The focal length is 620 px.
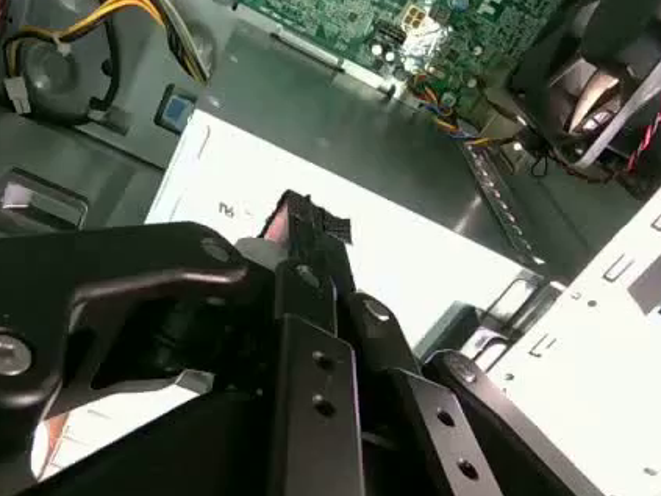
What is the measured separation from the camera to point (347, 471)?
0.073 meters

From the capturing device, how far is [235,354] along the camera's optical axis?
4.44 inches

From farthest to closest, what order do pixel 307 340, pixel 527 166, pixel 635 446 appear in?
pixel 635 446
pixel 527 166
pixel 307 340

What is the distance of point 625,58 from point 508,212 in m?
0.077

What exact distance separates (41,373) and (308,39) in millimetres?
284

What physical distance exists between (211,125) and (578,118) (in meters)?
0.133

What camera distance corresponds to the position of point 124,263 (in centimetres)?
9.4

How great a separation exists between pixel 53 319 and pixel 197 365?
36 mm

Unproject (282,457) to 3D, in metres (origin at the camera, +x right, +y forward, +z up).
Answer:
(-0.006, 0.069, -0.024)

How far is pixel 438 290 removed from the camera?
0.232 meters

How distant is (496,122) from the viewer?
31.1 centimetres

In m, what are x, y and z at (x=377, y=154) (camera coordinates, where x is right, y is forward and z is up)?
(0.018, 0.250, 0.037)

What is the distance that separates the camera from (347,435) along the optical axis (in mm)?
79

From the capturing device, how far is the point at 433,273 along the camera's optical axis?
0.228 metres

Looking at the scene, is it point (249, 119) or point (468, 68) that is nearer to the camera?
point (249, 119)

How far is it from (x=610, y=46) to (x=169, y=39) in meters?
0.194

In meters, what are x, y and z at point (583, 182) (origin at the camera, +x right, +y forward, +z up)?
(0.100, 0.255, 0.026)

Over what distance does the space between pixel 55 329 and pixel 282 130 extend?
0.154 metres

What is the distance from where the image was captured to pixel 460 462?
0.086m

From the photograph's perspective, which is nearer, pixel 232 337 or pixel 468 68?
pixel 232 337

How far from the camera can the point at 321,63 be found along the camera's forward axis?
0.335 meters

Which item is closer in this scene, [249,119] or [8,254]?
[8,254]

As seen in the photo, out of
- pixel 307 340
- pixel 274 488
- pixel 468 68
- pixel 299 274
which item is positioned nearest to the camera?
pixel 274 488
